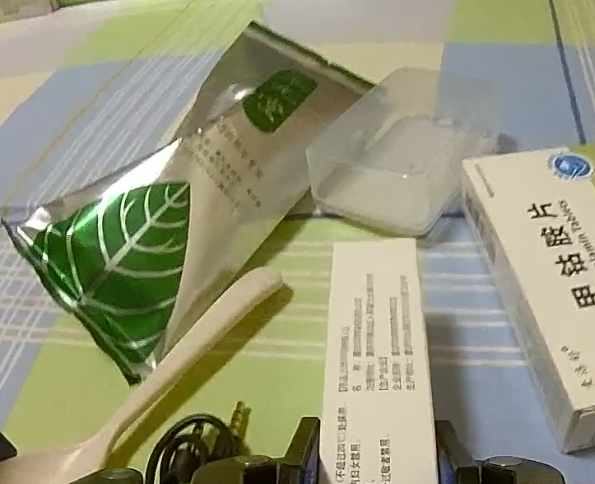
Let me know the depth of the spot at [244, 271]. 9.6 in
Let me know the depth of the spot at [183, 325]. 8.6 in
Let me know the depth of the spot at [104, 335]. 8.2 in
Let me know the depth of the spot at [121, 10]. 20.1 in
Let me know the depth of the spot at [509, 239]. 7.8 in
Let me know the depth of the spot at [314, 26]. 16.3 in
